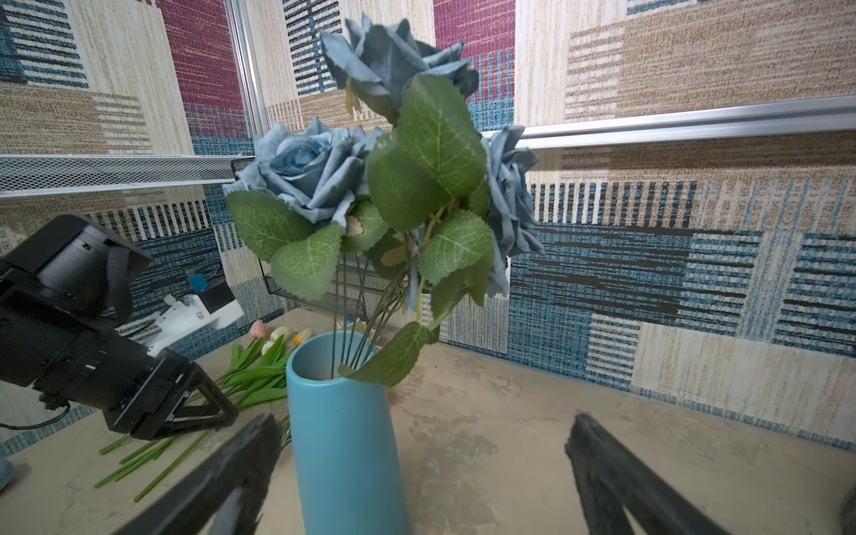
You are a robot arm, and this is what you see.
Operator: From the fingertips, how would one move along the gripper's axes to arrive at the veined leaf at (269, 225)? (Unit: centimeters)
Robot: 7.9 to the left / 3.3 up / 8.9 forward
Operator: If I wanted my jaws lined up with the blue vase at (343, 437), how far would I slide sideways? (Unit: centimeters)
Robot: 5.7 to the left
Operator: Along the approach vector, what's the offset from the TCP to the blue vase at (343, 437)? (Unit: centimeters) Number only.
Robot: 8.4
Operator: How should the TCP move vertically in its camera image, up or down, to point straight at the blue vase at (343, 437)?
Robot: down
